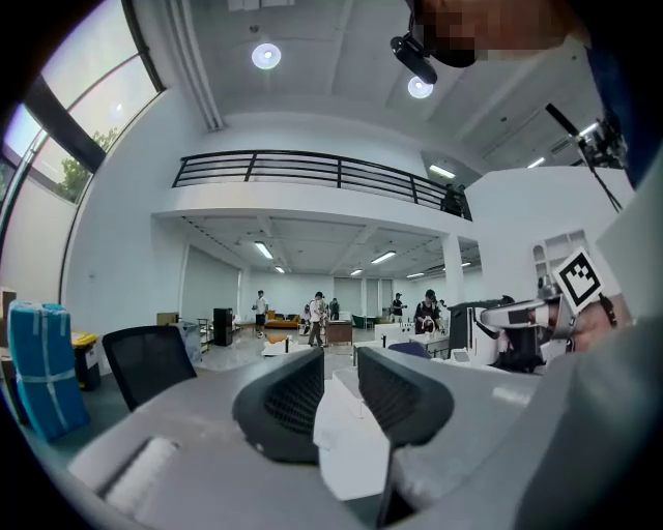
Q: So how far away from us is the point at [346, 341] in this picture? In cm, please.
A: Roughly 432.7 centimeters
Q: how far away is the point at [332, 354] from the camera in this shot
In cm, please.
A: Roughly 358.3 centimeters
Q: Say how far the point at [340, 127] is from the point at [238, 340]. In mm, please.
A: Roughly 6130 millimeters
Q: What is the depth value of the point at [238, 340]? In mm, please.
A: Roughly 3982 millimeters
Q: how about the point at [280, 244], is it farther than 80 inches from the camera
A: Yes
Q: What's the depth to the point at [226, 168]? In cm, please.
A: Roughly 202.7 centimeters
